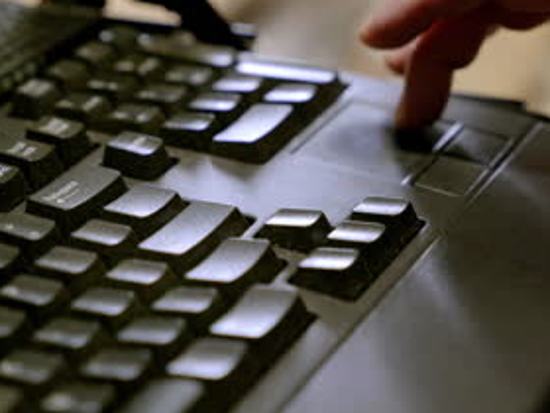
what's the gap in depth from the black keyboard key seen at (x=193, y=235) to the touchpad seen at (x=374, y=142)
6.6 centimetres.
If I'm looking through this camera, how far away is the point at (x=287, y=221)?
43.5 centimetres.
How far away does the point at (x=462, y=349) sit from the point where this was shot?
40.0 centimetres.
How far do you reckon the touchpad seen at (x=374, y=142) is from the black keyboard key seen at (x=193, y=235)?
8.9 centimetres.
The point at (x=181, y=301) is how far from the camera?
40.0 centimetres.
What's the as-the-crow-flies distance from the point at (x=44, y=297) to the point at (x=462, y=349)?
10.9 centimetres.
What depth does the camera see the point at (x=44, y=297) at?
39.9 centimetres.
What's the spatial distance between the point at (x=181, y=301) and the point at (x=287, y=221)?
4.8 centimetres.
